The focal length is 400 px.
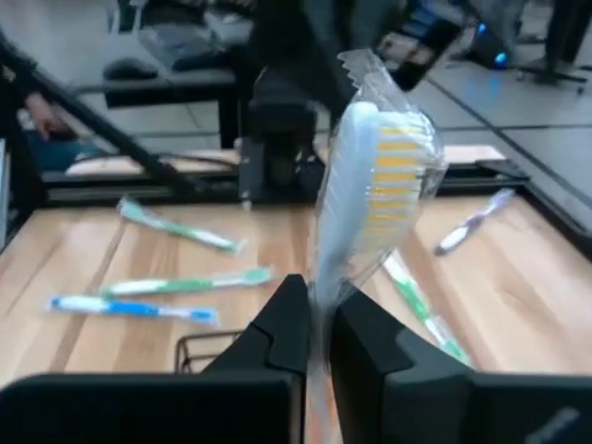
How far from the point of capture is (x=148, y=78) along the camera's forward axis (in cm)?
85.5

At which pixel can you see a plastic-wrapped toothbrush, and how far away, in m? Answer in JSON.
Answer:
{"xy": [374, 174], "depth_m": 0.078}

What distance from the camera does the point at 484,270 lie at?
0.479 metres

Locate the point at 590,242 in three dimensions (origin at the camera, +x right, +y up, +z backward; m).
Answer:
(0.356, -0.025, -0.498)

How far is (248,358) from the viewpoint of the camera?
2.46 inches

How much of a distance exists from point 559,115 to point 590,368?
3632 millimetres

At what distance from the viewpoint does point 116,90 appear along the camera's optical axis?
32.82 inches

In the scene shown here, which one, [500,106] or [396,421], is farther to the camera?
[500,106]

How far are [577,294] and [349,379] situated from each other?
48.3 centimetres

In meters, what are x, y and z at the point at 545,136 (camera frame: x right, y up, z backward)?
(1.820, 0.627, -2.996)

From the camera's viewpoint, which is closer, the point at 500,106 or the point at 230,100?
the point at 230,100

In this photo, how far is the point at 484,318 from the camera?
41.7 centimetres

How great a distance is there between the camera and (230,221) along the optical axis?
0.546 metres

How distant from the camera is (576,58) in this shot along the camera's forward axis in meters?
4.181

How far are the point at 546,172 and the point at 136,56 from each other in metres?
2.501

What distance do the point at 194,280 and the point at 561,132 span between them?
3.434m

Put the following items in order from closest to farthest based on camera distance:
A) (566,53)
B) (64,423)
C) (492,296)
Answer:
(64,423) < (492,296) < (566,53)

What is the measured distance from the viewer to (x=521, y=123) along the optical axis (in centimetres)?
316.7
